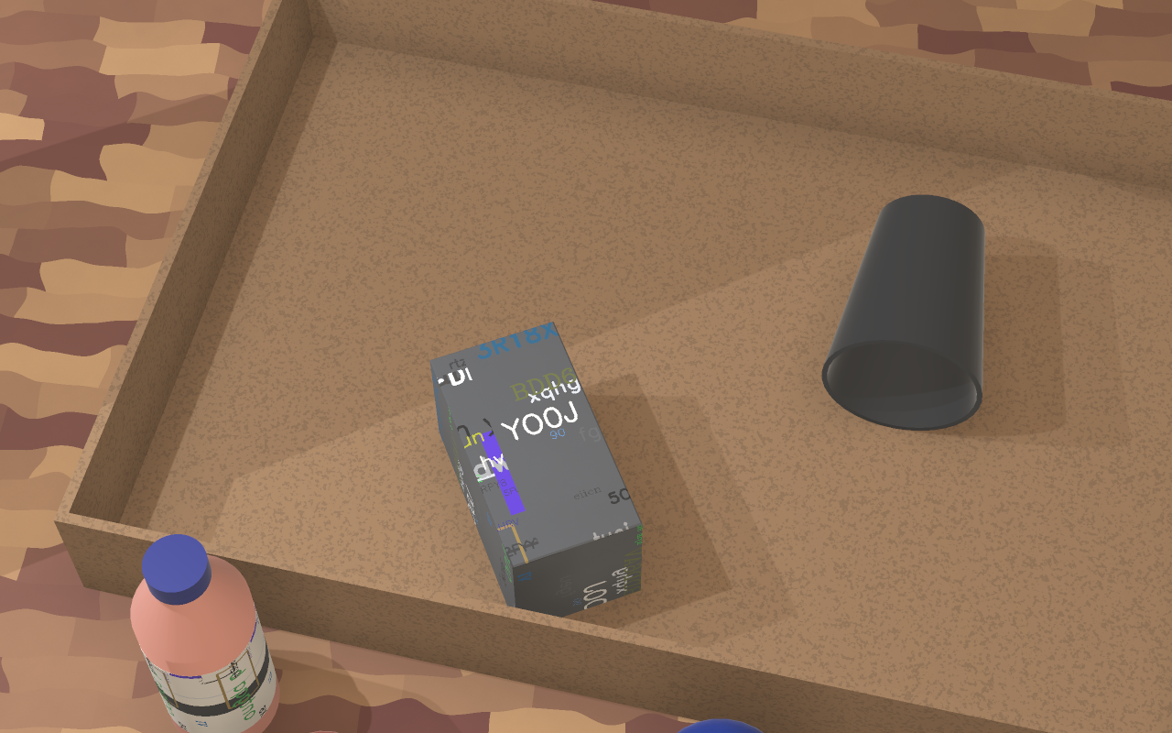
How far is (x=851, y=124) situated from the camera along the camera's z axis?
129.5 cm

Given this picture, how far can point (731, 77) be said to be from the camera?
1.286 meters

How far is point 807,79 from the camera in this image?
127.1 centimetres

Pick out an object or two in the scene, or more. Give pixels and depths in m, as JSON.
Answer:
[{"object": "cup", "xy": [916, 307], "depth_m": 1.133}, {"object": "bottle", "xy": [203, 640], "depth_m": 1.002}]

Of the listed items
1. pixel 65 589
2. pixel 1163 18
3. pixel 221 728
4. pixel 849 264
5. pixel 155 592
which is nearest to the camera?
pixel 155 592

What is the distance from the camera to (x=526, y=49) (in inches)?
51.51

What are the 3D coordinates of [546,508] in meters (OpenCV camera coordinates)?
(-0.020, 0.071, 1.080)

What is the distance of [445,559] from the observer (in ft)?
3.771

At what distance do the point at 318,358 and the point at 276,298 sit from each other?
49 millimetres

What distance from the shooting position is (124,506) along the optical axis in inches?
45.95

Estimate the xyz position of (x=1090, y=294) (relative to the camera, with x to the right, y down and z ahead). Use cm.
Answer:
(29.1, -4.1, 123.8)

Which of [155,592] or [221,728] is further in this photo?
[221,728]

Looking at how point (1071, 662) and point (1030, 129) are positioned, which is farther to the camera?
point (1030, 129)

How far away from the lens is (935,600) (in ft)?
3.720

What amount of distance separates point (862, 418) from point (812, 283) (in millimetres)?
96

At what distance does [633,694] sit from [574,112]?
39.2 cm

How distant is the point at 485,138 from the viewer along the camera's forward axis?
4.275ft

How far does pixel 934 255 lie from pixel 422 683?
1.168 ft
